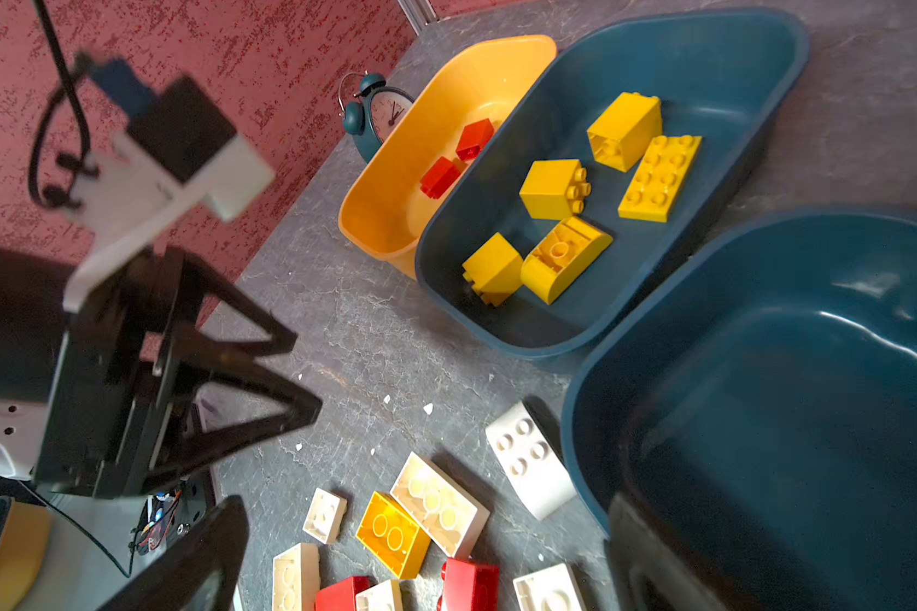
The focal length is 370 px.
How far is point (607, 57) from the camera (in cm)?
29.6
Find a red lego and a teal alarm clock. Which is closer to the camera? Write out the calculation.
Red lego: pixel (477, 133), depth ≈ 41.0 cm
Teal alarm clock: pixel (381, 103), depth ≈ 47.3 cm
Depths: 41.0 < 47.3
Closer to the camera: red lego
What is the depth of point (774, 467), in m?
0.17
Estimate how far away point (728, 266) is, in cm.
18.1
